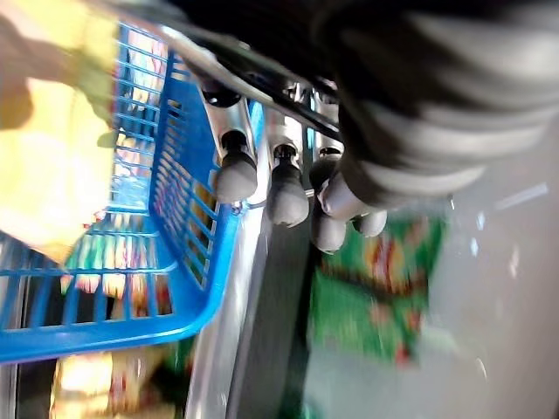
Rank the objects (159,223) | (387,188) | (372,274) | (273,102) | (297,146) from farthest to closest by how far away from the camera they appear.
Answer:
(372,274) > (159,223) > (297,146) > (273,102) > (387,188)

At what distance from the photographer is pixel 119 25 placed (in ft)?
0.753

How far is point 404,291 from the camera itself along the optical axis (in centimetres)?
43.3

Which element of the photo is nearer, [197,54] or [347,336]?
[197,54]

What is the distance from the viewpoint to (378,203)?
0.086 m

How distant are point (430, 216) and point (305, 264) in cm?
20.4

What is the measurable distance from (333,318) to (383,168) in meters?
0.428

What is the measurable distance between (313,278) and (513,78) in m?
0.439

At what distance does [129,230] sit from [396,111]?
327 mm

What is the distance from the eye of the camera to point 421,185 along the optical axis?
0.072m

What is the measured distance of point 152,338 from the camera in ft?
0.712

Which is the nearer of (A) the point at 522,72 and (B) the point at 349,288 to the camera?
(A) the point at 522,72

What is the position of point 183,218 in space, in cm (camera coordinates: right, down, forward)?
(-10.2, -0.7, 27.5)

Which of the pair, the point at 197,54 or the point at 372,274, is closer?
the point at 197,54

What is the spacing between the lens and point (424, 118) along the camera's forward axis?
0.178 ft

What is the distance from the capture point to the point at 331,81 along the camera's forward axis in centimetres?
7.3

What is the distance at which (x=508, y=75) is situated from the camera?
0.045 m

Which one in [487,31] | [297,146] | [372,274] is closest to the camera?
[487,31]

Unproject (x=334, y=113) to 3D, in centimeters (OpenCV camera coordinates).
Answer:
(1.8, -4.1, 10.0)

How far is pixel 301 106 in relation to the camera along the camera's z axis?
9.8 centimetres

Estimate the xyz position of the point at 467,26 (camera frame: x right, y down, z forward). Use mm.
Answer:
(28, -31, 42)

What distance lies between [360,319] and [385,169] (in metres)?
0.427

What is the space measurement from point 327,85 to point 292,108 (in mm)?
24
